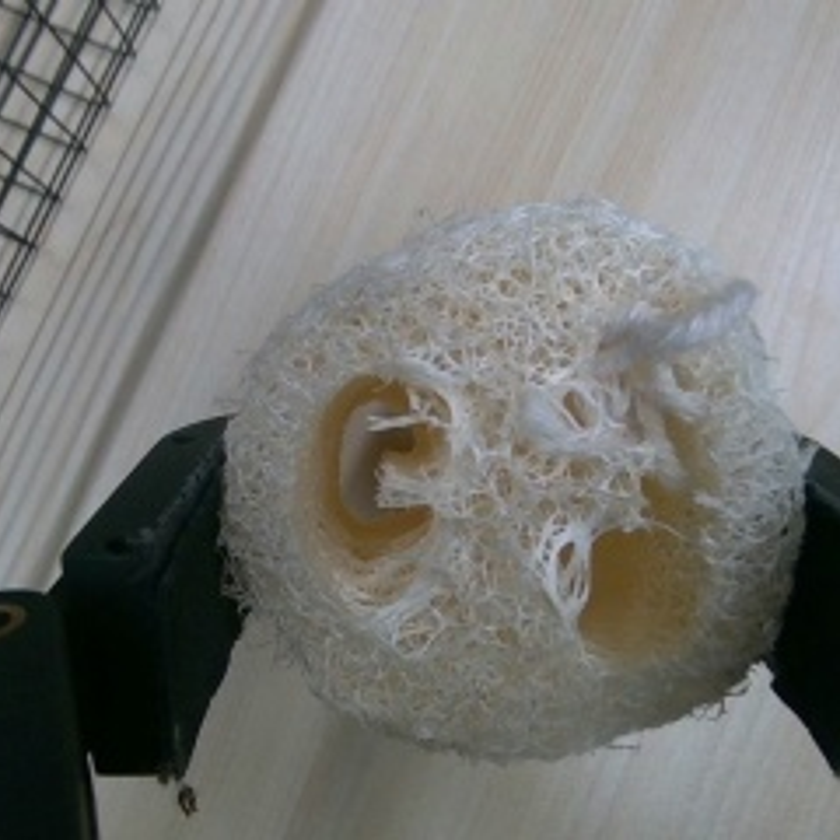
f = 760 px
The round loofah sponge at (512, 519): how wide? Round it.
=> 5 cm.
